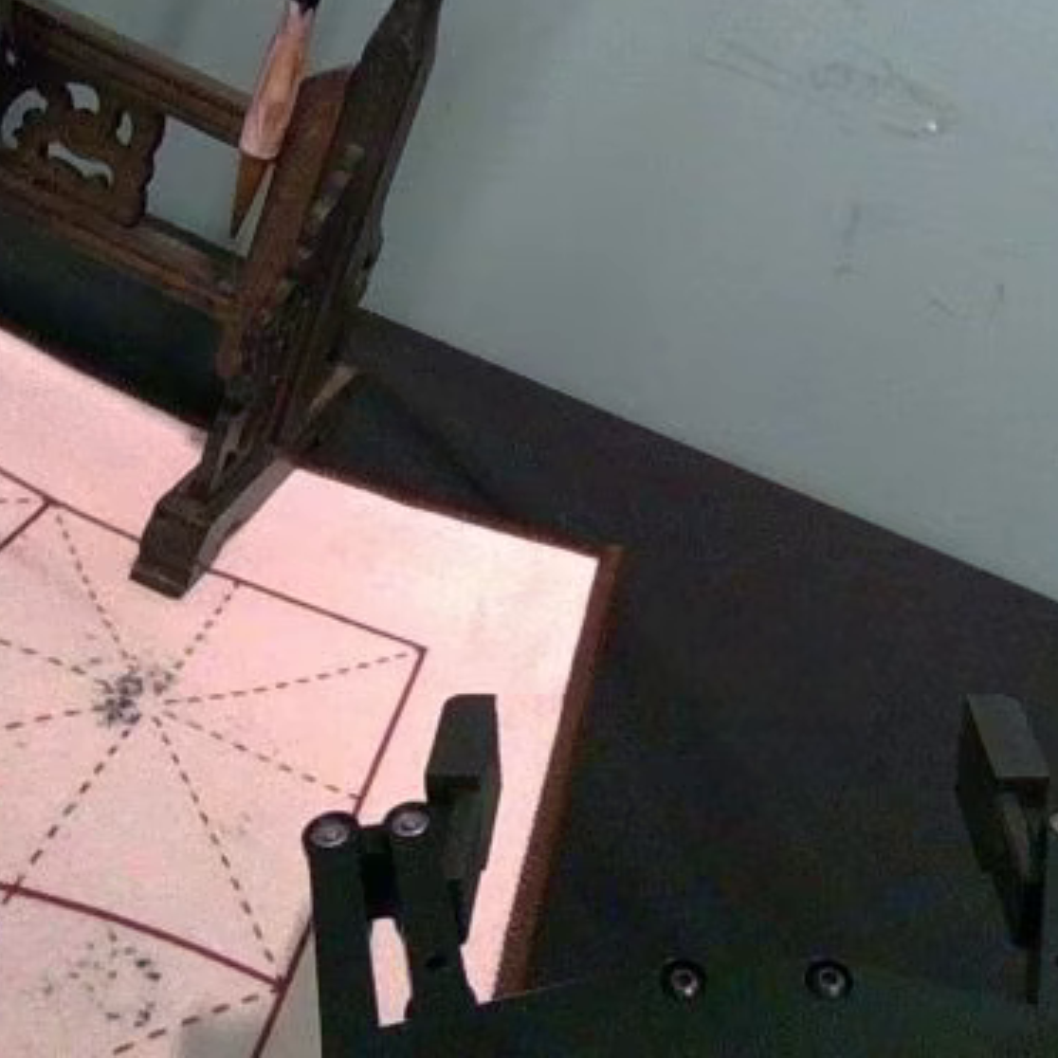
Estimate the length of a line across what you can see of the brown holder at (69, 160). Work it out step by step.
Actual size: about 10.0 cm
Opposite edges: (10, 36), (399, 155)
Apparent size = sqrt((399 - 10)^2 + (155 - 36)^2) = 407 px
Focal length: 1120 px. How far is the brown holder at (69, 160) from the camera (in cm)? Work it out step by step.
Distance from the camera = focal length * actual size / apparent size = 1120 * 10.0 / 407 = 27.5 cm
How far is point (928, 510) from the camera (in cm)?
45.0
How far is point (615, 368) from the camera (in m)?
0.428
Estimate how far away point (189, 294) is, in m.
0.289
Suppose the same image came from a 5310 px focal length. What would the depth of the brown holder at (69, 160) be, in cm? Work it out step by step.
Distance from the camera = focal length * actual size / apparent size = 5310 * 10.0 / 407 = 130.5 cm
